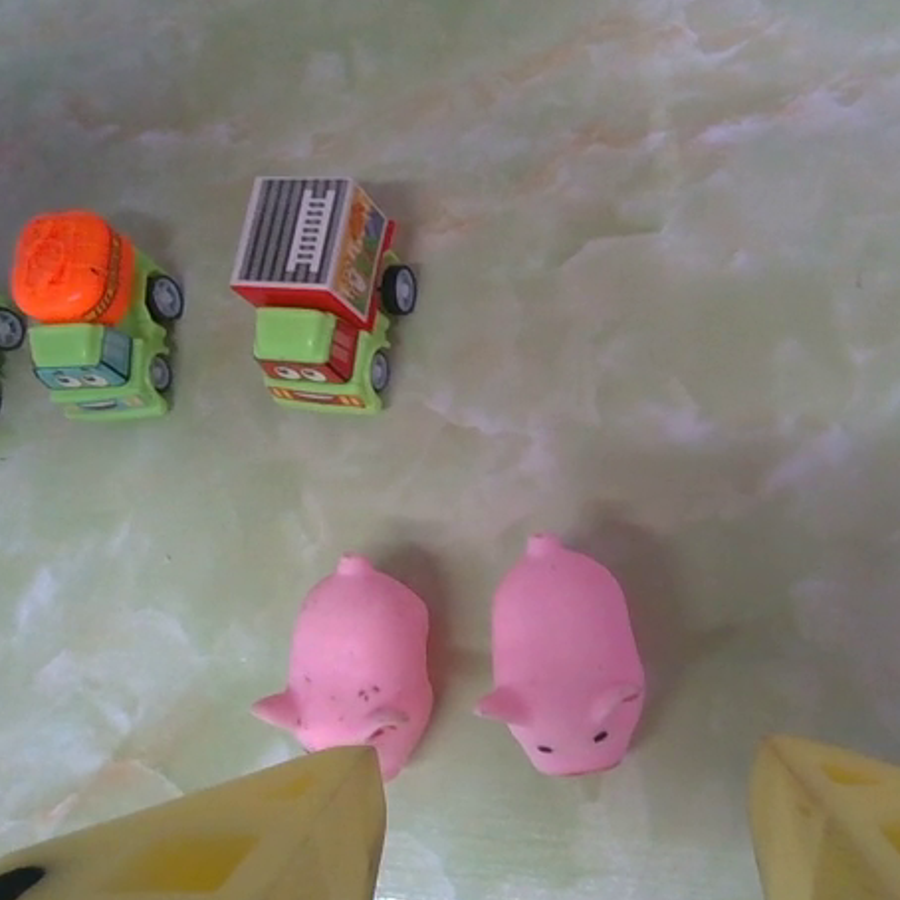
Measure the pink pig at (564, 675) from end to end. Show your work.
Physical span ≈ 4.5 cm
Opposite edges: (548, 774), (584, 555)
Span in the image = √((584 - 548)² + (774 - 555)²) = 222 px
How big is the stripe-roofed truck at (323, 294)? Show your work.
Physical span ≈ 5.5 cm
Opposite edges: (318, 408), (329, 178)
Span in the image = √((329 - 318)² + (408 - 178)²) = 230 px
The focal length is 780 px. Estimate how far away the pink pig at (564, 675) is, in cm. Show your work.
Distance from the camera = focal length · physical span / span in the image = 780 · 4.5 / 222 = 15.8 cm
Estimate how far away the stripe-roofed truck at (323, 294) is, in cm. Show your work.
Distance from the camera = focal length · physical span / span in the image = 780 · 5.5 / 230 = 18.7 cm
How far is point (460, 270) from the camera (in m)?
0.207
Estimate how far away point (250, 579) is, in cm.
20.0
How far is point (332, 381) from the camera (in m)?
0.188
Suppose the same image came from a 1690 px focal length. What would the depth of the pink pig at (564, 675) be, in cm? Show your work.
Distance from the camera = focal length · physical span / span in the image = 1690 · 4.5 / 222 = 34.3 cm
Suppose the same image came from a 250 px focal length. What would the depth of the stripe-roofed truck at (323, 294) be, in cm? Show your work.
Distance from the camera = focal length · physical span / span in the image = 250 · 5.5 / 230 = 6.0 cm
